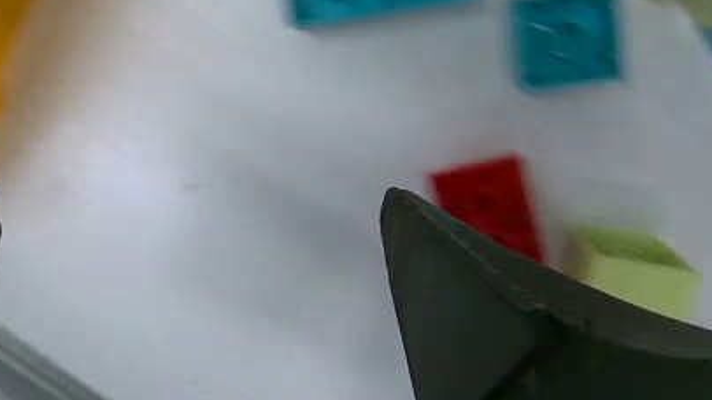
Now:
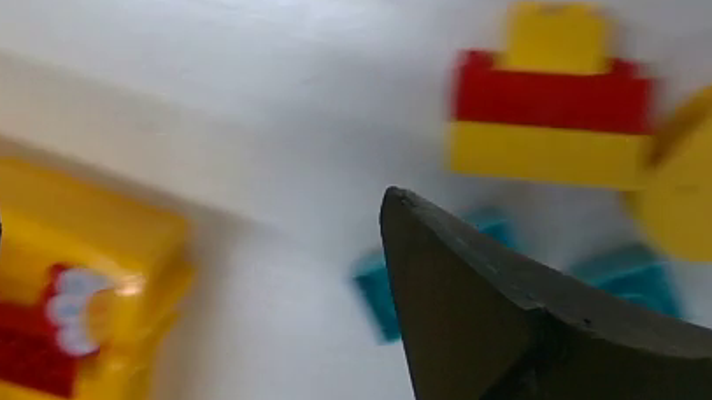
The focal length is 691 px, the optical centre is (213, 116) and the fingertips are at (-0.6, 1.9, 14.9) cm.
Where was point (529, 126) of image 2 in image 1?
out of view
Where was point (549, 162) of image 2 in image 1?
out of view
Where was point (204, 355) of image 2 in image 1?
[79, 30]
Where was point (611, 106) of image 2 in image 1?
out of view
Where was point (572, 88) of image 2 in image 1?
out of view
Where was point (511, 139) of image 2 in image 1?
out of view
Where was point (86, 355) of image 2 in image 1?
out of view
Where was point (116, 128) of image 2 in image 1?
out of view
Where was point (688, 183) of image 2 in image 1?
out of view
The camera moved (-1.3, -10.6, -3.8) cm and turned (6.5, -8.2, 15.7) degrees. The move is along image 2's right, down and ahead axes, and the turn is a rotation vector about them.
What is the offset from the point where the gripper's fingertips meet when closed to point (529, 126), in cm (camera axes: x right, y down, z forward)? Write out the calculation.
Match in image 1: out of view, so can't triangulate
Depth by eye ≈ 23.8 cm
Right of the camera = (x - centre x) * depth / focal length = (529 - 213) * 23.8 / 691 = 10.9 cm
Down from the camera = (y - centre y) * depth / focal length = (126 - 116) * 23.8 / 691 = 0.3 cm
From the fingertips = (right, down, depth) - fingertips = (10.9, 0.3, 23.8) - (-0.6, 1.9, 14.9) = (11.5, -1.6, 8.9) cm
Is that point where the fingertips would close? no
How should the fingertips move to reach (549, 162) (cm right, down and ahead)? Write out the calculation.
Match in image 1: out of view, so can't triangulate
Depth by eye ≈ 23.8 cm
Right of the camera = (x - centre x) * depth / focal length = (549 - 213) * 23.8 / 691 = 11.6 cm
Down from the camera = (y - centre y) * depth / focal length = (162 - 116) * 23.8 / 691 = 1.6 cm
From the fingertips = (right, down, depth) - fingertips = (11.6, 1.6, 23.8) - (-0.6, 1.9, 14.9) = (12.2, -0.3, 8.9) cm
Is that point where the fingertips would close? no
